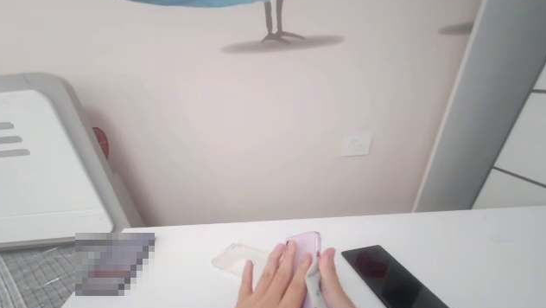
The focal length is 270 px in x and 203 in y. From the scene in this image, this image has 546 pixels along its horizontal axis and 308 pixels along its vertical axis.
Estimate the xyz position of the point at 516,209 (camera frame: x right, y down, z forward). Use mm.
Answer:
(489, 156, 584)

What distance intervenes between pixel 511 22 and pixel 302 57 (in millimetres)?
439

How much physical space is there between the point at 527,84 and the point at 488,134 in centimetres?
15.4

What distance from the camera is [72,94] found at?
2.053 feet

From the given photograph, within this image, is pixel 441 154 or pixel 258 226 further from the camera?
pixel 441 154

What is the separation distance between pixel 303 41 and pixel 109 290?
0.85 m

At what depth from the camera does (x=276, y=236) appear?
491 mm

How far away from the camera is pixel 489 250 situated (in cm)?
43.9

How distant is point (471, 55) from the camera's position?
80.0 cm

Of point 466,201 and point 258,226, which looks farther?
point 466,201

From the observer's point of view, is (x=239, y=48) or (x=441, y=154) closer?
(x=239, y=48)

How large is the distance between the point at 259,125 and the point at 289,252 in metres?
0.62

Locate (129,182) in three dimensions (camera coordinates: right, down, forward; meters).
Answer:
(-0.487, 0.129, 0.877)

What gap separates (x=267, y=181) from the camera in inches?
36.81

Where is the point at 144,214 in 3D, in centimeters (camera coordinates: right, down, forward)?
(-48.3, 30.1, 94.7)

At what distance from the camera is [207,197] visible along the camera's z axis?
95.3 centimetres

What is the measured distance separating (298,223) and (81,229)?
0.63 m

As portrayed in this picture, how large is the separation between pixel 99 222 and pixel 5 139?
0.34m

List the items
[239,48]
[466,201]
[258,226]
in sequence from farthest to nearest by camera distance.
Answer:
[466,201], [239,48], [258,226]

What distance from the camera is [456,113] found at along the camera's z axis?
0.86 metres

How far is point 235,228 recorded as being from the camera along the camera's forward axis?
1.733 feet

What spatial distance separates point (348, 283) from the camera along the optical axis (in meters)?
0.37

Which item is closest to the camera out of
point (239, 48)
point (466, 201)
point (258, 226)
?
point (258, 226)
